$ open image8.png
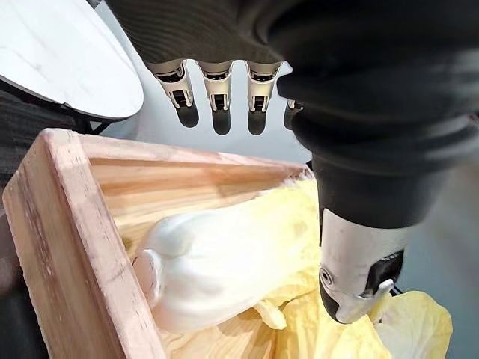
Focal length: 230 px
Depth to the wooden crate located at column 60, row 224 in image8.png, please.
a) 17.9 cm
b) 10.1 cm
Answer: b
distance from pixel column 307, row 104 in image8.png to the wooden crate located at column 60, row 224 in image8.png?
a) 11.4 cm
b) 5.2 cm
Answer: a
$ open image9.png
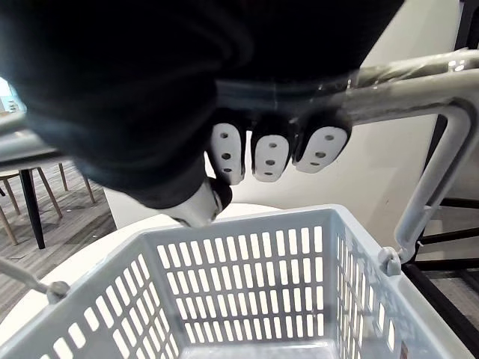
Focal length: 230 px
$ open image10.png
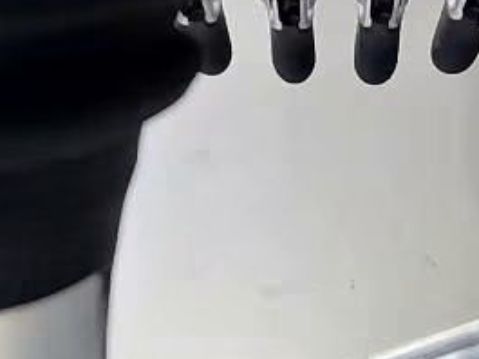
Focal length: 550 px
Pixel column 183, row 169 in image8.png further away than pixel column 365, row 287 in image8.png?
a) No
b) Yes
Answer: b
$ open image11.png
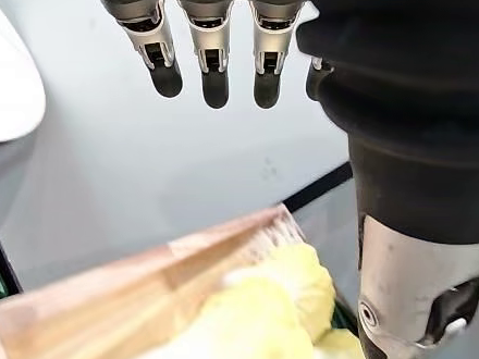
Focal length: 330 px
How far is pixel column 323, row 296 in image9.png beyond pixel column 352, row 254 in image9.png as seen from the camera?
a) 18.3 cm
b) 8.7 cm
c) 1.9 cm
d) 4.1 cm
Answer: b
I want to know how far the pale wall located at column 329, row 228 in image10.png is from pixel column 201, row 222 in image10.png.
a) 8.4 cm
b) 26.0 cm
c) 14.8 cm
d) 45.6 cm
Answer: c
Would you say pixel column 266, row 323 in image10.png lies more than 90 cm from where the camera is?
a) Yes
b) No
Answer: b
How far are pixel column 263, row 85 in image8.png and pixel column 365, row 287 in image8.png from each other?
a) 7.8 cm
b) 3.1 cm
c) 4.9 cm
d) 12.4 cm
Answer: d
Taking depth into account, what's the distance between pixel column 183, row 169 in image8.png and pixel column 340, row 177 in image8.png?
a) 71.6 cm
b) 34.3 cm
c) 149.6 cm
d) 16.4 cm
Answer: d
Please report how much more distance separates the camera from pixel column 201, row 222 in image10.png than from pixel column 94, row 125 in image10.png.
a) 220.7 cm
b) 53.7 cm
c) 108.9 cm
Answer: b
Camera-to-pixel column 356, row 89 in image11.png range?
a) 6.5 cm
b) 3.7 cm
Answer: a
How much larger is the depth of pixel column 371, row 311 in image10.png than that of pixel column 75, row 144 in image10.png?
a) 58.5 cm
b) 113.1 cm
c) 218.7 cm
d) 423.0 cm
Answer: a
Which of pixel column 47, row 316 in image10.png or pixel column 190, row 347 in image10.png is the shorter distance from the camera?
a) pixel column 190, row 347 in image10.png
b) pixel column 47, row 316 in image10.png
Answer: b
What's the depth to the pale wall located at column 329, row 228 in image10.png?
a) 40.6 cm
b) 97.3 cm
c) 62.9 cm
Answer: c
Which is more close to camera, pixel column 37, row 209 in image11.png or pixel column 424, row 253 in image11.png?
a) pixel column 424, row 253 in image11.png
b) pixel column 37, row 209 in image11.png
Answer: a
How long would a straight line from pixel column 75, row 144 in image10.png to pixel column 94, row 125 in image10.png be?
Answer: 0.3 cm
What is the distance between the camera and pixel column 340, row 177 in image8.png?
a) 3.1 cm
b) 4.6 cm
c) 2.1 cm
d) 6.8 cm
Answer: d
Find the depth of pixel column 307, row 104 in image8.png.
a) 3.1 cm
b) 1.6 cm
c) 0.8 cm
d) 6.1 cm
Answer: d
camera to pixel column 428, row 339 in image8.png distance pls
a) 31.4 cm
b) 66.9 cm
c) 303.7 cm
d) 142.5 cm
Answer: a
